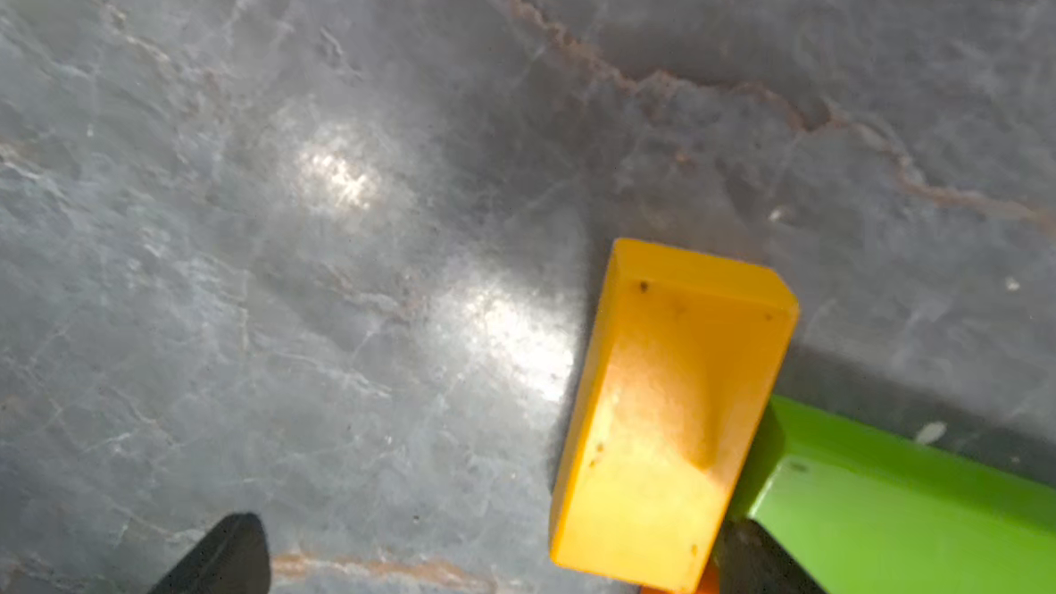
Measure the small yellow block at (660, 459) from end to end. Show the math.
Physical span ≈ 6.1 cm
Opposite edges: (630, 582), (711, 256)
Span in the image = √((711 - 630)² + (582 - 256)²) = 336 px
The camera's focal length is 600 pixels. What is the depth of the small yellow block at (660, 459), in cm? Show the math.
Distance from the camera = focal length · physical span / span in the image = 600 · 6.1 / 336 = 10.9 cm
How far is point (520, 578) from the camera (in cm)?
13.9
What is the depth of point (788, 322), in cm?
9.4
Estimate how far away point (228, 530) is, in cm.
9.2
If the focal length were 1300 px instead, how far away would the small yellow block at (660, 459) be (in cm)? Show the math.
Distance from the camera = focal length · physical span / span in the image = 1300 · 6.1 / 336 = 23.6 cm
